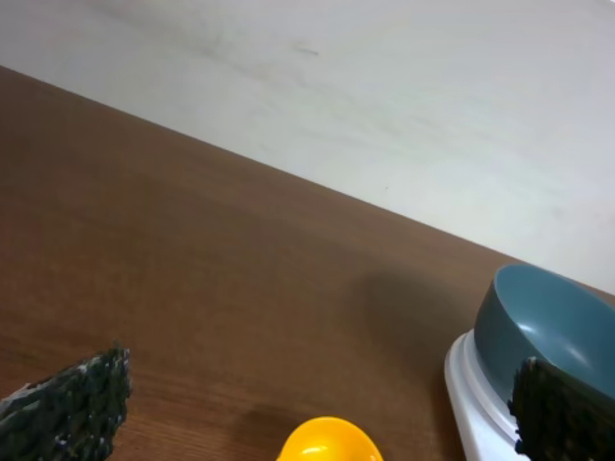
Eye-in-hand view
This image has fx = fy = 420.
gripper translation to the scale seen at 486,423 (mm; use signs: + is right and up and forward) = (+120, -196, +147)
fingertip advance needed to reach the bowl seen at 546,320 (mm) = 257
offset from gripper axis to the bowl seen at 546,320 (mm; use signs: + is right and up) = (+214, -186)
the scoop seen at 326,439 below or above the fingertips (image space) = below
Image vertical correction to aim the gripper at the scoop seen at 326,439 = down
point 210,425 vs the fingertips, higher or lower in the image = lower
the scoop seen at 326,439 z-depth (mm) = 246
